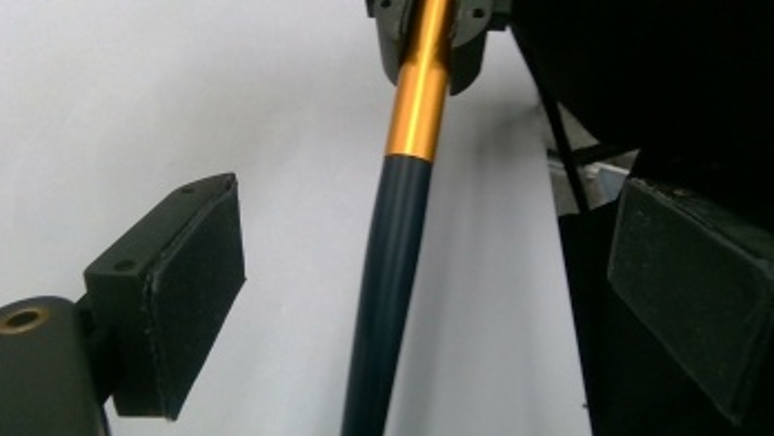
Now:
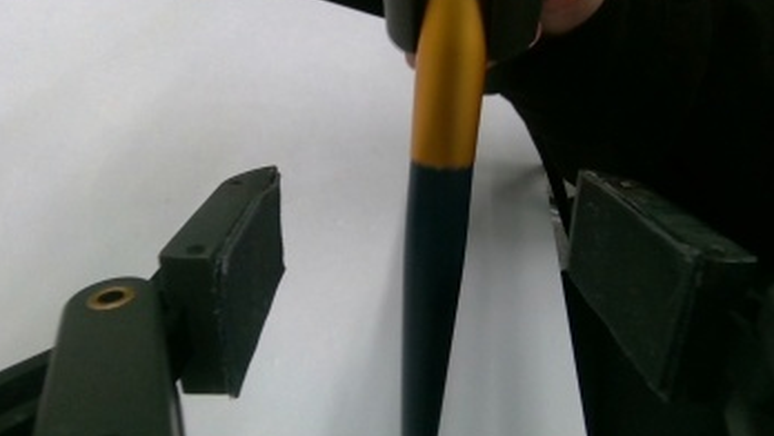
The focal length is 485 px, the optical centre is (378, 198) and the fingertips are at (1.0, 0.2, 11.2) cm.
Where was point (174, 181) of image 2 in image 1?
[176, 146]
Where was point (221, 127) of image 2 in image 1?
[218, 92]
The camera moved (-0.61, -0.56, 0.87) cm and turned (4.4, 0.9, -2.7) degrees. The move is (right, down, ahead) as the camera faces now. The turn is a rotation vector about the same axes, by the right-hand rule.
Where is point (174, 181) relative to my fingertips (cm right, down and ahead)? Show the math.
Same point in image 1: (176, 146)
Lens distortion: small
With the camera's turn undone = (176, 146) rotated by (-4.4, -0.9, 2.7) degrees = (170, 174)
Parallax in y = 174 - 181 = -7 px, too small to triangulate
Depth by eye: about 27.6 cm
Right of the camera = (x - centre x) * depth / focal length = (174 - 378) * 27.6 / 485 = -11.6 cm
Down from the camera = (y - centre y) * depth / focal length = (181 - 198) * 27.6 / 485 = -1.0 cm
From the fingertips = (right, down, depth) - fingertips = (-11.6, -1.0, 27.6) - (1.0, 0.2, 11.2) = (-12.6, -1.2, 16.4) cm
Between the fingers? no
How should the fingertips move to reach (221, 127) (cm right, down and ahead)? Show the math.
Same point in image 1: (218, 92)
Lens distortion: small
With the camera's turn undone = (218, 92) rotated by (-4.4, -0.9, 2.7) degrees = (216, 123)
Parallax in x = 216 - 221 = -5 px, too small to triangulate
Depth by eye: about 31.8 cm
Right of the camera = (x - centre x) * depth / focal length = (221 - 378) * 31.8 / 485 = -10.3 cm
Down from the camera = (y - centre y) * depth / focal length = (127 - 198) * 31.8 / 485 = -4.7 cm
From the fingertips = (right, down, depth) - fingertips = (-10.3, -4.7, 31.8) - (1.0, 0.2, 11.2) = (-11.3, -4.9, 20.6) cm
Between the fingers? no
